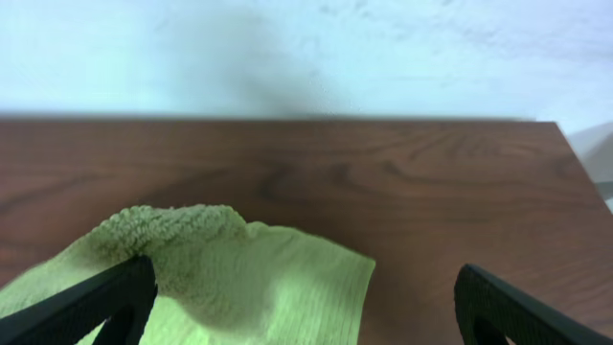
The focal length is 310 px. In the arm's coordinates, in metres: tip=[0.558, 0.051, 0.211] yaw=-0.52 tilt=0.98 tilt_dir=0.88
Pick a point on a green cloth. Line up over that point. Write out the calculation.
Green cloth: pixel (262, 286)
Going straight down, the gripper lands at: (246, 327)
Offset right in the picture ≈ 0.012 m
Offset up in the picture ≈ 0.034 m
Picture right, in the arm's axes = (cos(yaw), sin(yaw)) = (cos(-0.52), sin(-0.52)) = (0.868, -0.497)
Picture up, in the arm's axes = (-sin(yaw), cos(yaw)) = (0.497, 0.868)
Move = offset right * picture right + offset up * picture up = 0.012 * (0.868, -0.497) + 0.034 * (0.497, 0.868) = (0.027, 0.024) m
New position = tip + move = (0.558, 0.051) + (0.027, 0.024) = (0.585, 0.075) m
Length of the move = sqrt(0.027^2 + 0.024^2) = 0.036 m
Already lined up (within 0.02 m)? 0.036 >= 0.02, so no
